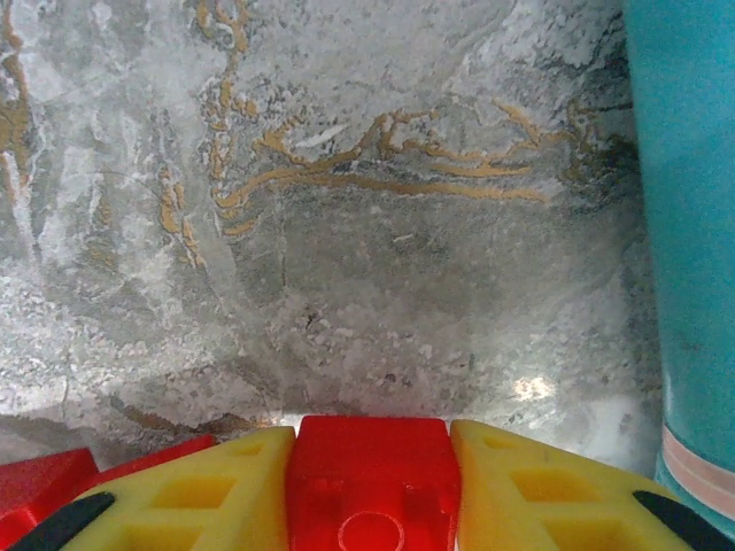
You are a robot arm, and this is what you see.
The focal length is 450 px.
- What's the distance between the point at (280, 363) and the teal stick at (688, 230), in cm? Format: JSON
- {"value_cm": 8.2}
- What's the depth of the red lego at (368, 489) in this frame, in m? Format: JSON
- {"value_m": 0.081}
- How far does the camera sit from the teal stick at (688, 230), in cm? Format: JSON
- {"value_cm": 7.1}
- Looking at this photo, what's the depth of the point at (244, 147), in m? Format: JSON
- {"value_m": 0.089}
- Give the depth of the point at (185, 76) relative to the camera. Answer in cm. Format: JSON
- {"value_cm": 8.6}
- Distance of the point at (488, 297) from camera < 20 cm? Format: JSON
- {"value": true}
